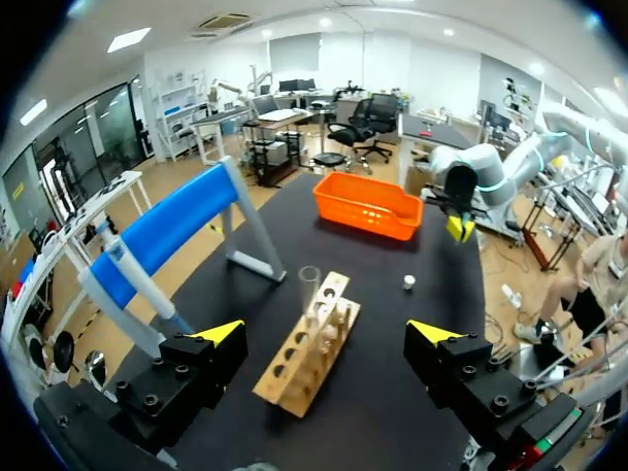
Checking the rack at pixel x=293, y=374 against point x=224, y=228, the farther from the camera turns out to be point x=224, y=228.
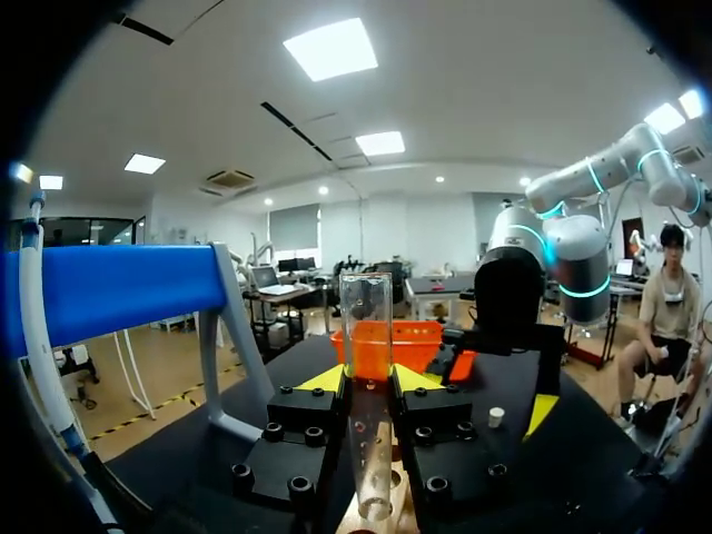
Checking the test tube at pixel x=365, y=323 against point x=255, y=249, the farther from the camera turns out to be point x=255, y=249.
